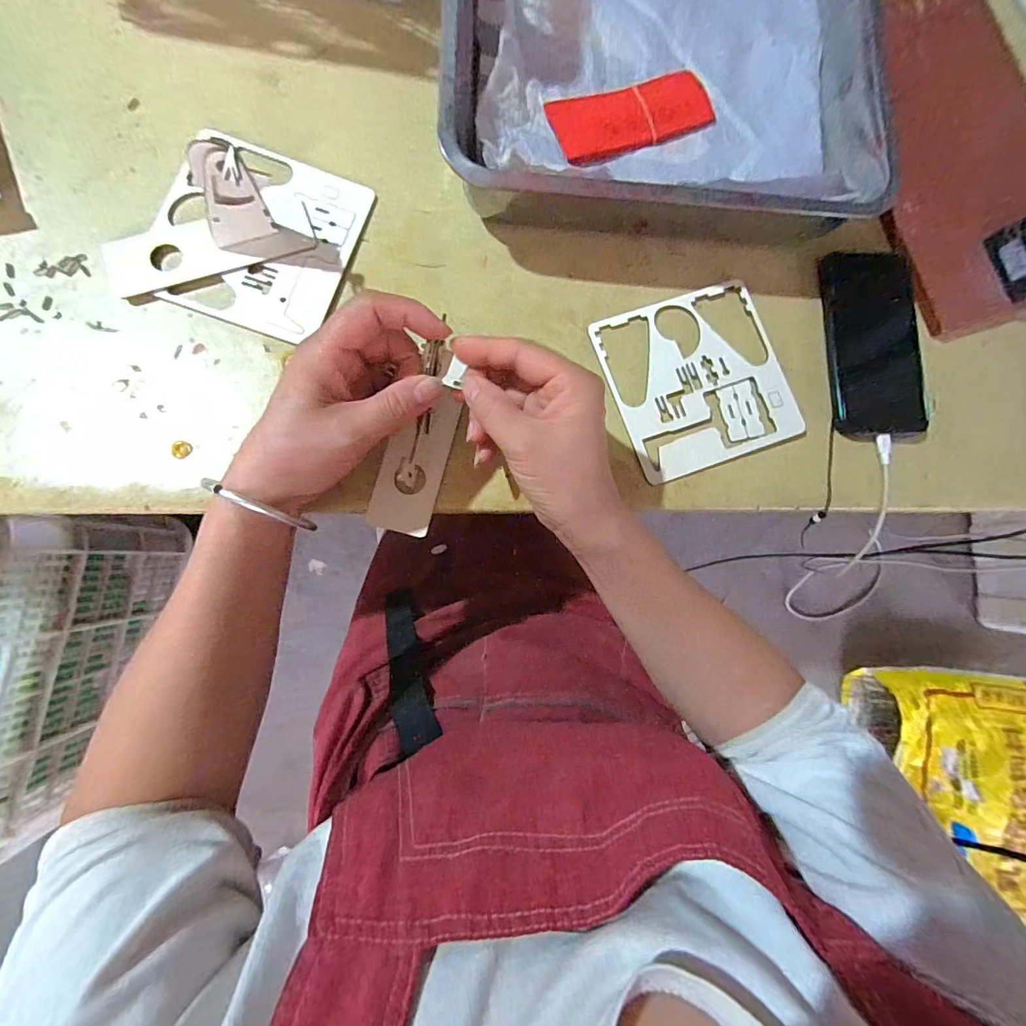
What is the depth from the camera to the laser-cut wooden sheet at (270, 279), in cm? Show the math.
Edge pixels: (189, 145), (374, 209)
Physical size parallel to the image plane ≈ 15.0 cm
Size in pixels = sqrt((374 - 189)^2 + (209 - 145)^2) = 196 px
Focal length ≈ 460 px
Depth = focal length * physical size / size in pixels = 460 * 15.0 / 196 = 35.2 cm
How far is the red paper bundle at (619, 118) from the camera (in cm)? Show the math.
Edge pixels: (555, 136), (711, 101)
Physical size parallel to the image plane ≈ 13.6 cm
Size in pixels = sqrt((711 - 555)^2 + (136 - 101)^2) = 160 px
Depth = focal length * physical size / size in pixels = 460 * 13.6 / 160 = 39.1 cm
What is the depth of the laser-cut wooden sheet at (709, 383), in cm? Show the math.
Edge pixels: (666, 299), (728, 462)
Physical size parallel to the image plane ≈ 14.3 cm
Size in pixels = sqrt((728 - 666)^2 + (462 - 299)^2) = 174 px
Depth = focal length * physical size / size in pixels = 460 * 14.3 / 174 = 37.8 cm
